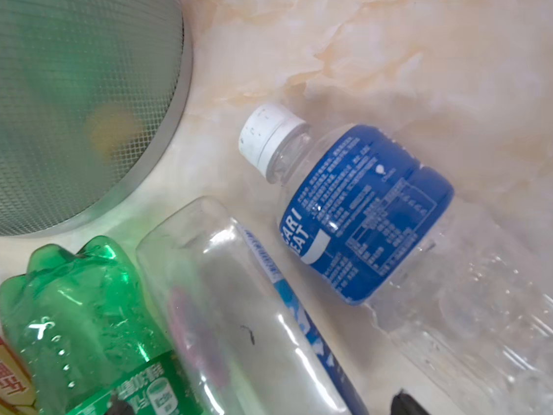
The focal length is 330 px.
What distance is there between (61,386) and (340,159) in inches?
5.50

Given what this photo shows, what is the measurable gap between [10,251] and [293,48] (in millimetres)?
223

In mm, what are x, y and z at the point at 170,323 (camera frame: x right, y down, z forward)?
(-45, 46, 136)

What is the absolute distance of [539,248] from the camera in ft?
0.550

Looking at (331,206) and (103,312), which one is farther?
(103,312)

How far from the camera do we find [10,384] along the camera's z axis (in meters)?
0.158

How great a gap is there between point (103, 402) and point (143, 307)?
44 millimetres

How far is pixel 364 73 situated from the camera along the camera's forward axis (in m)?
0.201

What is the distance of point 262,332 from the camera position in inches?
5.09

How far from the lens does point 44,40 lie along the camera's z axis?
4.66 inches

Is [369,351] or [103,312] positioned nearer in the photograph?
[103,312]

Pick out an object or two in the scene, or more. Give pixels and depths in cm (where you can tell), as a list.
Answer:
- clear bottle (263, 344)
- green bottle (89, 313): 14.3 cm

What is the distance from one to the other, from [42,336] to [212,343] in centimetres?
7.5

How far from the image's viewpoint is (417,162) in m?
0.134

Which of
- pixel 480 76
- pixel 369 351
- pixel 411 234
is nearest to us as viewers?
pixel 411 234

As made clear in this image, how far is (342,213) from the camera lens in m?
0.124

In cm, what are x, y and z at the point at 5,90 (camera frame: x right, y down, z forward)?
(-9.8, -3.9, 11.6)

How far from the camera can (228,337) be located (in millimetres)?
130
